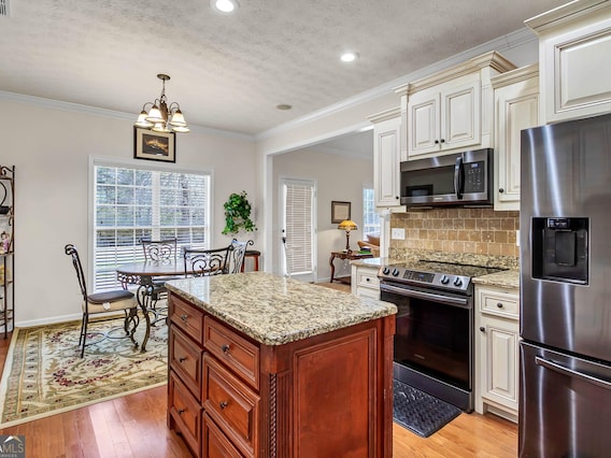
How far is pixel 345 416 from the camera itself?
138 centimetres

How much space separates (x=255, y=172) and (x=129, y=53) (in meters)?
3.13

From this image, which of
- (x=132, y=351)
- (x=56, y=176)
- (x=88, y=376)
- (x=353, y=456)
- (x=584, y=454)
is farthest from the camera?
(x=56, y=176)

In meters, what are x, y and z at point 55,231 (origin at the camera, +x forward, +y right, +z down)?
(4.25, -3.08, 0.03)

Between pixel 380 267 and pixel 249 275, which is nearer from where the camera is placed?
pixel 249 275

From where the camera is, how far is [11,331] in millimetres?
3920

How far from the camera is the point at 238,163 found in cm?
580

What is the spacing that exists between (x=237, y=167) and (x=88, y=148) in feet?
6.97

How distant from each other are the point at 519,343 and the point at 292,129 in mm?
4076

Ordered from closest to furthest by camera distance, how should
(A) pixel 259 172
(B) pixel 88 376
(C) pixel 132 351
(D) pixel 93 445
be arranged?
(D) pixel 93 445
(B) pixel 88 376
(C) pixel 132 351
(A) pixel 259 172

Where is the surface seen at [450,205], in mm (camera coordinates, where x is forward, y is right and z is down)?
(2896, 1196, -191)

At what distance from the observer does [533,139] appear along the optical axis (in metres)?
1.85

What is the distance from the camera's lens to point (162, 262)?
4232 millimetres

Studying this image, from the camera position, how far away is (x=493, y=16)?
8.12ft

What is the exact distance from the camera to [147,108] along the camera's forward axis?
4416 millimetres

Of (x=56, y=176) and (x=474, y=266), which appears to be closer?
(x=474, y=266)

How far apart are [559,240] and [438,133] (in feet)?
4.26

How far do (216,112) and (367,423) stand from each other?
4234 mm

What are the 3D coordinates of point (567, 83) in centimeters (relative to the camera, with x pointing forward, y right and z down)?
(186, 139, -77)

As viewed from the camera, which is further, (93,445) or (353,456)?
(93,445)

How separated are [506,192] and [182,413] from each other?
8.21 feet

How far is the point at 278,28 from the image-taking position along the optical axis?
264 centimetres

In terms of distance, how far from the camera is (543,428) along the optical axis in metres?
1.83
